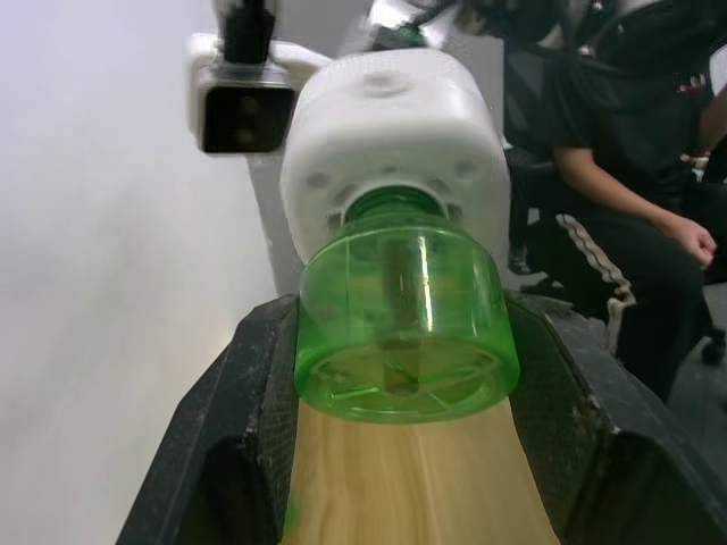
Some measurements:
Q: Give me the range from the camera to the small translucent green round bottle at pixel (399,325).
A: Approximately 7.6 centimetres.
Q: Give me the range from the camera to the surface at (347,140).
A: Approximately 9.6 centimetres.
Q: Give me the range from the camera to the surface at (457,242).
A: Approximately 8.7 centimetres.
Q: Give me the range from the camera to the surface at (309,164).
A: Approximately 10.0 centimetres.
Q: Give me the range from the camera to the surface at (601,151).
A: Approximately 101.1 centimetres.
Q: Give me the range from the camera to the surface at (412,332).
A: Approximately 7.5 centimetres.
